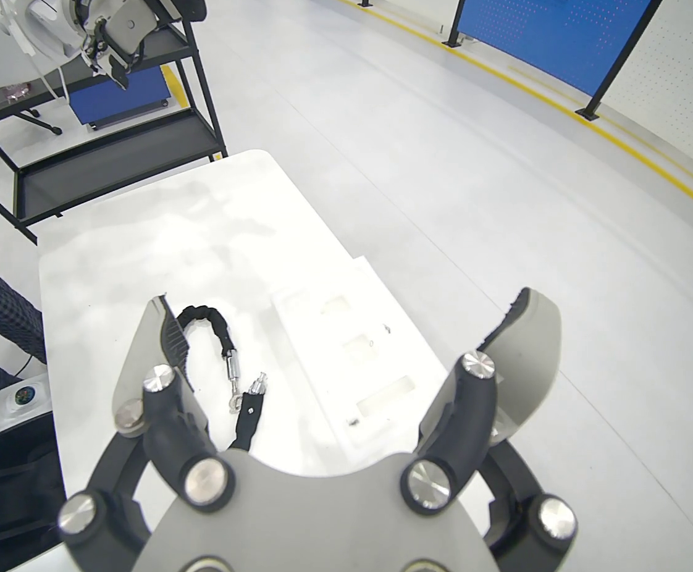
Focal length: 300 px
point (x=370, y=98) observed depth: 2.01 m
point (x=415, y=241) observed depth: 1.40 m
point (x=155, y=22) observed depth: 0.31 m
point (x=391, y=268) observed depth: 1.32 m
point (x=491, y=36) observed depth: 2.32 m
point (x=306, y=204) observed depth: 0.70 m
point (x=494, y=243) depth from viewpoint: 1.42 m
